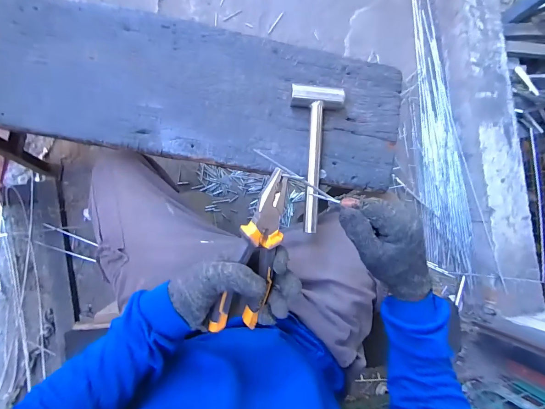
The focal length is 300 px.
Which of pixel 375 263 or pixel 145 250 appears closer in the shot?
pixel 375 263

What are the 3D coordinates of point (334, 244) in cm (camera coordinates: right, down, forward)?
(10.9, 7.1, 53.6)

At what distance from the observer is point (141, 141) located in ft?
1.710

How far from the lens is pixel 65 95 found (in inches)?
20.12

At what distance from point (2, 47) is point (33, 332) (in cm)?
70.3

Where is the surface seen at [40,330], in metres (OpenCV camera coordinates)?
(-0.621, 0.337, 0.814)

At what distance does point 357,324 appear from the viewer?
0.526 meters

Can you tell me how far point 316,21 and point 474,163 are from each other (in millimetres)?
696

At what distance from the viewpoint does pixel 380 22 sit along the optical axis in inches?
41.39

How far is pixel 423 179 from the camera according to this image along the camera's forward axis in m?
1.018

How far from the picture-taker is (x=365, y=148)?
0.576 m

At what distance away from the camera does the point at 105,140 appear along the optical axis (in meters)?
0.515

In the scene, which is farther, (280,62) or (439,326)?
(280,62)

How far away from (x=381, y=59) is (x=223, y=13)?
548 millimetres

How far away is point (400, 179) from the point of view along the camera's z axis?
39.71 inches

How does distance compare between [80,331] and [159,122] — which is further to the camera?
[80,331]

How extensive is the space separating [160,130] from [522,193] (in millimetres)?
1088

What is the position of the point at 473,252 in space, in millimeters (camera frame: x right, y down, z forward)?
(652, 155, 987)

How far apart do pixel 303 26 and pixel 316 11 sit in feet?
0.239

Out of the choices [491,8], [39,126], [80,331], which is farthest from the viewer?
[491,8]

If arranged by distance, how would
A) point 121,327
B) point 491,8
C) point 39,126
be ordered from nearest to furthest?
point 121,327
point 39,126
point 491,8

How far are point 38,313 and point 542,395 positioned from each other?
1361 millimetres

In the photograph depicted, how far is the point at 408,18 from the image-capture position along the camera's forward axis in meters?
1.061
